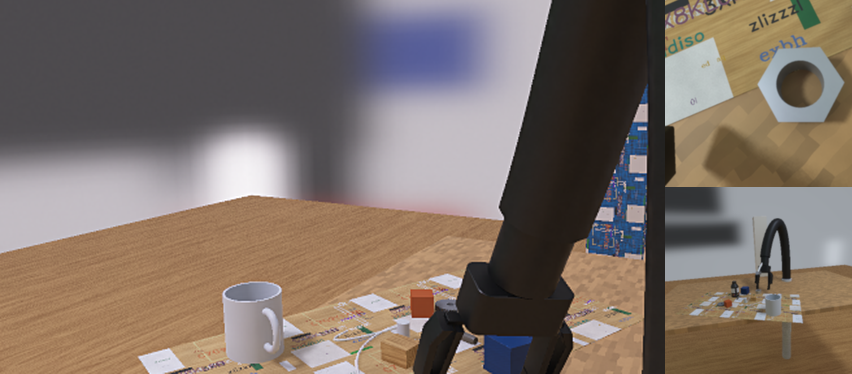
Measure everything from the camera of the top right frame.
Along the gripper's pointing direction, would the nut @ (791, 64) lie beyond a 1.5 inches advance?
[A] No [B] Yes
A
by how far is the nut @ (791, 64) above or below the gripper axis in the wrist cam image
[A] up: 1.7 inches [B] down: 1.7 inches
A
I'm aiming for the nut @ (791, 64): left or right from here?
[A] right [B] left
A
